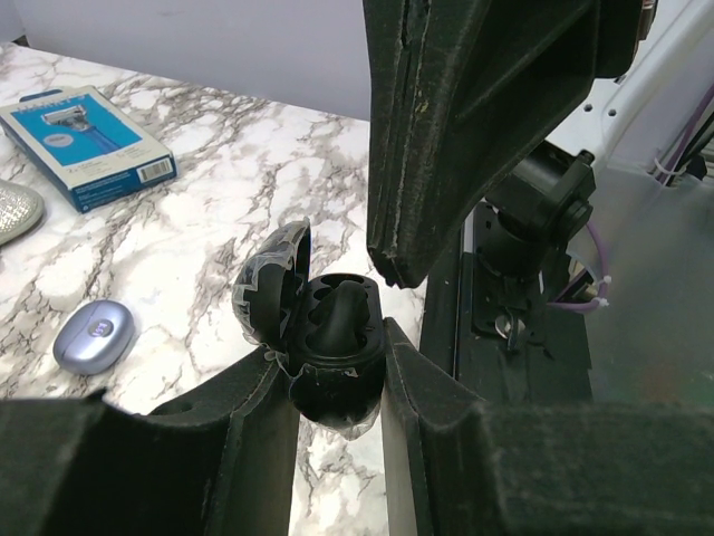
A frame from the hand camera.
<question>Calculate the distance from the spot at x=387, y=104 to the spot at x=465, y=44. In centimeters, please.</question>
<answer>2cm</answer>
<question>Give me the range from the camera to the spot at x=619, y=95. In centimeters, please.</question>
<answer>34cm</answer>
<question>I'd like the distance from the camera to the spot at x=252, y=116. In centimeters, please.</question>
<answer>62cm</answer>
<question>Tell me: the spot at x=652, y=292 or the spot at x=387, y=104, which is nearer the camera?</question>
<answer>The spot at x=387, y=104</answer>
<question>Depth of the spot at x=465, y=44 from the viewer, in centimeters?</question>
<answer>8cm</answer>
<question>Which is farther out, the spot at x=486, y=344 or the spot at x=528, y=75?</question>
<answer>The spot at x=486, y=344</answer>
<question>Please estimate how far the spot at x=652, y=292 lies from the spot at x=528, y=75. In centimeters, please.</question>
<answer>47cm</answer>
